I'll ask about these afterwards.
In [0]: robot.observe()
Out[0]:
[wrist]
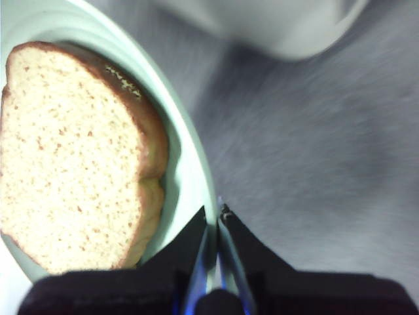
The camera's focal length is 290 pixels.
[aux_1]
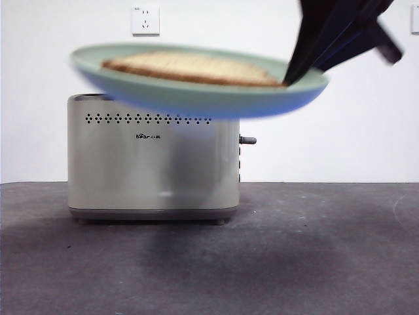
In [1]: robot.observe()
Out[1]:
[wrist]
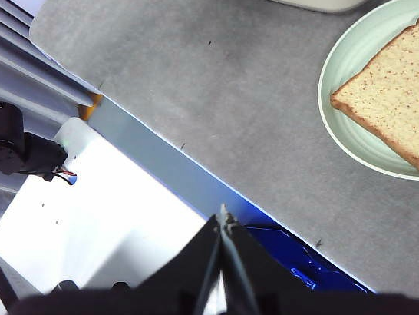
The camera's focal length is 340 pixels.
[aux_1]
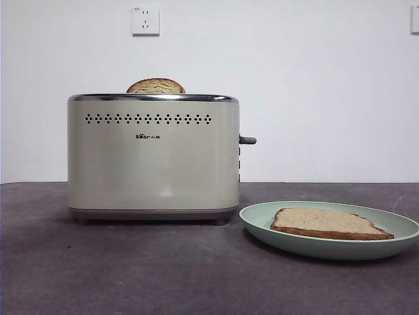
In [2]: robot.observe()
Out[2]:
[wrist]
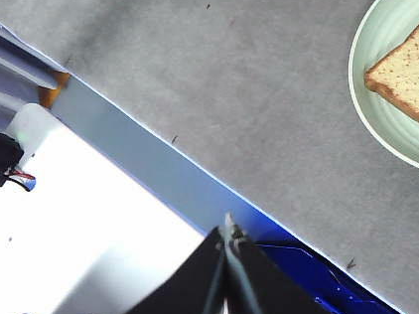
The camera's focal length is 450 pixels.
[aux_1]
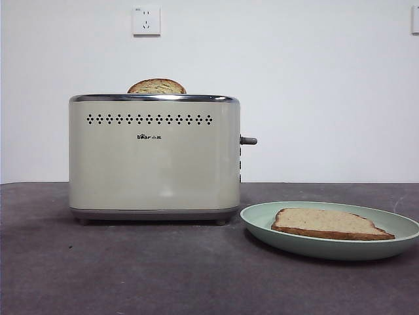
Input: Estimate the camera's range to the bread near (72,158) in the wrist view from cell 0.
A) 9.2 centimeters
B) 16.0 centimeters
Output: B
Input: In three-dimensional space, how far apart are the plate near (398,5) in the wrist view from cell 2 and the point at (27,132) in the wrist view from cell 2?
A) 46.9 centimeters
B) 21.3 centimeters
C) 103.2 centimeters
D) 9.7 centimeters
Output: A
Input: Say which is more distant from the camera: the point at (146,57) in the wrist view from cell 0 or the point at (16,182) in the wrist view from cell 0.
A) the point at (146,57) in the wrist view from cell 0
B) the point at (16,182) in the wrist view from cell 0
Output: B
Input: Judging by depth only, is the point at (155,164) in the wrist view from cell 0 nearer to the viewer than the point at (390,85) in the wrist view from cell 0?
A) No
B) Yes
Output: B
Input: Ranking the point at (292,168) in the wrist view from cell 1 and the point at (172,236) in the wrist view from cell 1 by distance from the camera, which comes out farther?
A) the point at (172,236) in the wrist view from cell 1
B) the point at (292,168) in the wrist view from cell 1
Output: A
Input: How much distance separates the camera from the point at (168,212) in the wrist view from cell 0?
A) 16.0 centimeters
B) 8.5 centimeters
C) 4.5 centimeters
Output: A
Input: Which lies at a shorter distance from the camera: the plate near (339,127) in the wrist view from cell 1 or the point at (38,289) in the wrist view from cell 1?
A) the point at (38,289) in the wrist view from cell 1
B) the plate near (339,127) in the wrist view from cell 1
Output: B
